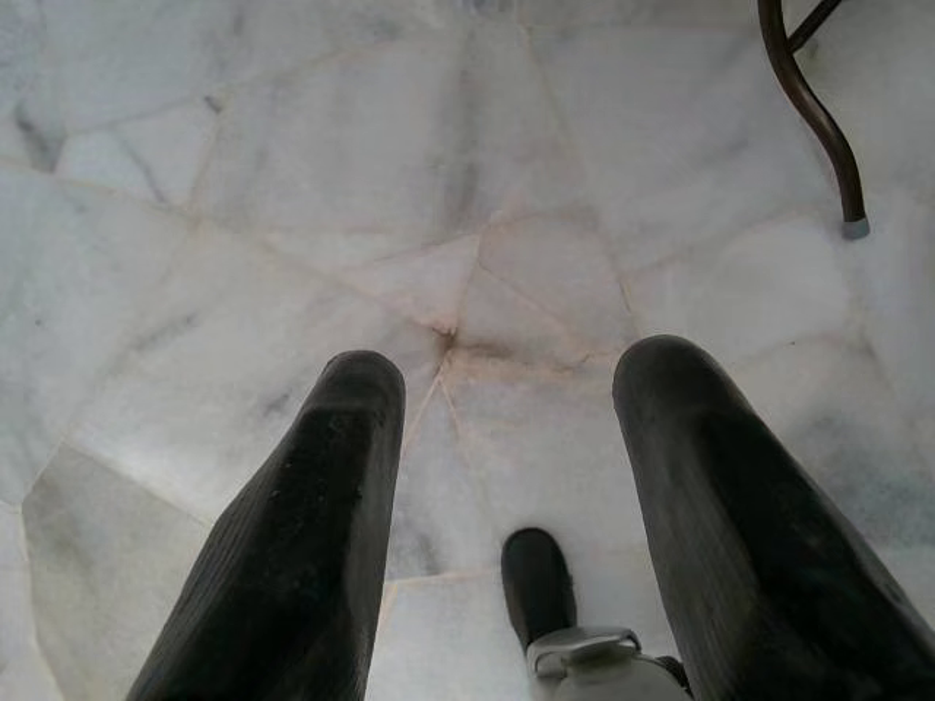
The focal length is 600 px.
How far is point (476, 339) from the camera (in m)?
0.696
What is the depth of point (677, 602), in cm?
7.6
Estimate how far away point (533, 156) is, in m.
0.758
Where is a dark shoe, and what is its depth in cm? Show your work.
Location: (536, 580)
Endpoints: (505, 595), (569, 574)
Size in pixels = sqrt((569 - 505)^2 + (595 - 574)^2) = 67 px
True size: about 7.0 cm
Distance = focal length * true size / size in pixels = 600 * 7.0 / 67 = 62.7 cm
